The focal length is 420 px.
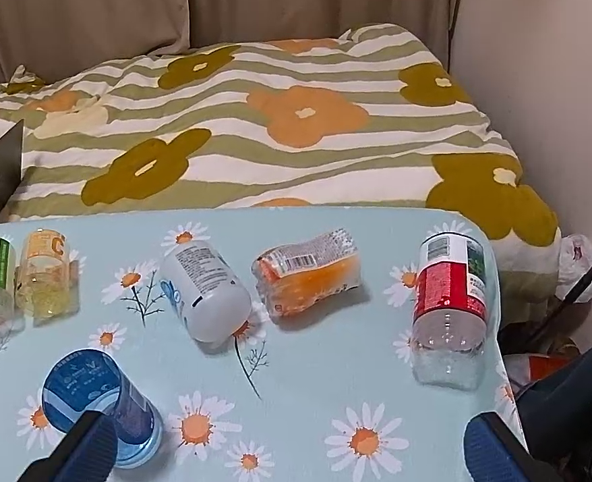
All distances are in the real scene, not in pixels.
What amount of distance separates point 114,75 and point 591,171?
1449 millimetres

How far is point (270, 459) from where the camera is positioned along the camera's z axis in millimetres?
284

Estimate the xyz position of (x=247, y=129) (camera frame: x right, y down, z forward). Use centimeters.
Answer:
(-10.8, -25.3, 90.9)

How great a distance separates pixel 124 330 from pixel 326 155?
2.019ft

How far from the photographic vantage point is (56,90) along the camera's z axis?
1.28 m

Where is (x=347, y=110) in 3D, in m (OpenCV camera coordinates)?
(0.129, -0.330, 1.004)

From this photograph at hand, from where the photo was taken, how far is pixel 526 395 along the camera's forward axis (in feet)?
1.80

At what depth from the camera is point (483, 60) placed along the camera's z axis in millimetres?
1185

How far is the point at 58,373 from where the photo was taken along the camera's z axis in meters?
0.25

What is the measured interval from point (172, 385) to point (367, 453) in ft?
0.57

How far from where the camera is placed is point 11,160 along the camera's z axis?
0.86 m

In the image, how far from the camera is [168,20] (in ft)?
4.35

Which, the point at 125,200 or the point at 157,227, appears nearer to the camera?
the point at 157,227

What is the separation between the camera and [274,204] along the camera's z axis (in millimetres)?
670

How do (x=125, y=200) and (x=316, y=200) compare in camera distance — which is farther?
(x=125, y=200)

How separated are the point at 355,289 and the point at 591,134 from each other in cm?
73.3

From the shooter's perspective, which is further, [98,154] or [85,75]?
[85,75]
